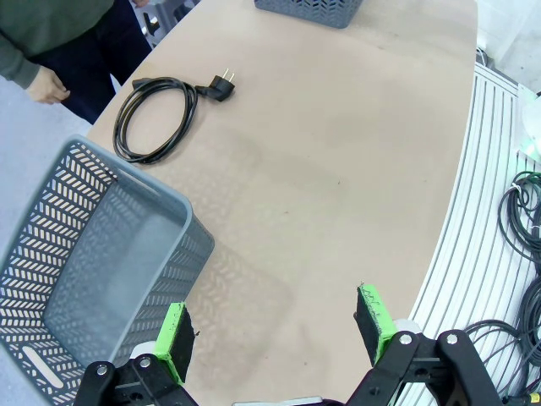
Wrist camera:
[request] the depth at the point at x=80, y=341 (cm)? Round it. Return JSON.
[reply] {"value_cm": 37}
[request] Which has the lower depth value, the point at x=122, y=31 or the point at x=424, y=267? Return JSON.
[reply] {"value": "point at x=424, y=267"}
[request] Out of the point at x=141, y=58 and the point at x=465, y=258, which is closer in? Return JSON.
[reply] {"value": "point at x=465, y=258"}
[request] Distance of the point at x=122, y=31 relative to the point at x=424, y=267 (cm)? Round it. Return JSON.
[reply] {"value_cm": 96}
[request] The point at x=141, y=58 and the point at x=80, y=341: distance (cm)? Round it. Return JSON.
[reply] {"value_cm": 89}
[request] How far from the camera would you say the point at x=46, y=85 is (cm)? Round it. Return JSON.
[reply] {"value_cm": 59}
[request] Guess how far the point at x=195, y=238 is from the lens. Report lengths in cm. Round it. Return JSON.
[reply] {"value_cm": 32}
